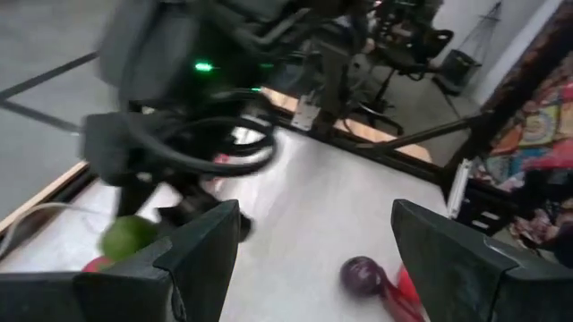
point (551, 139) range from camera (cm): 228.3
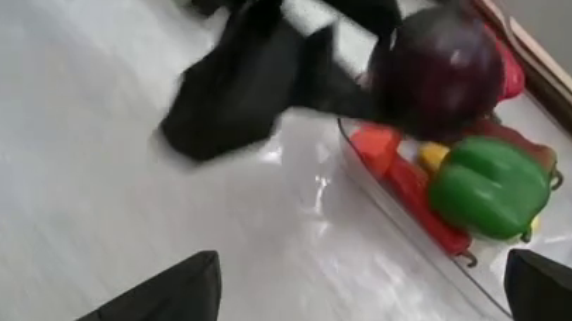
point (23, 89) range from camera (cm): 44.3
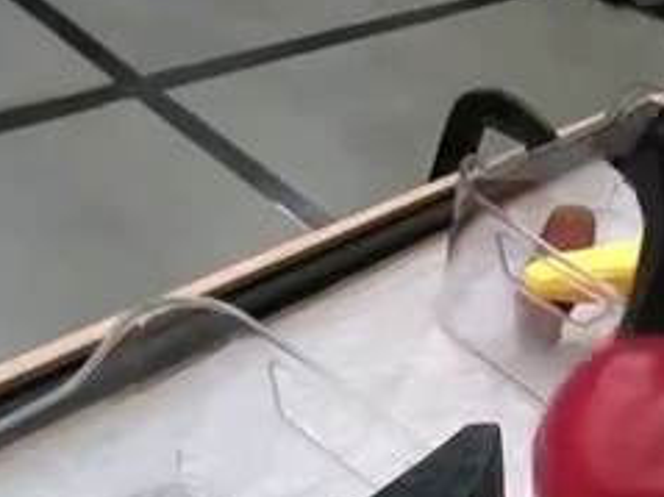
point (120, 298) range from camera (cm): 180.8
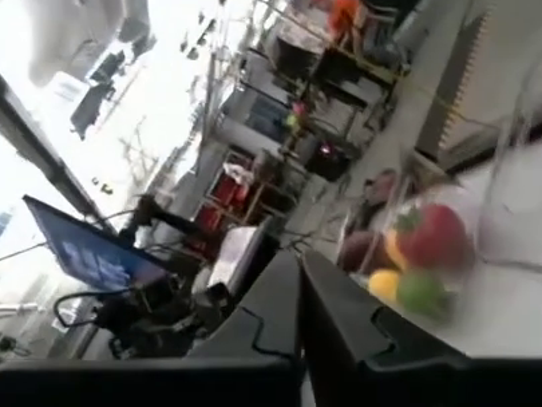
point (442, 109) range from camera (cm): 301.5
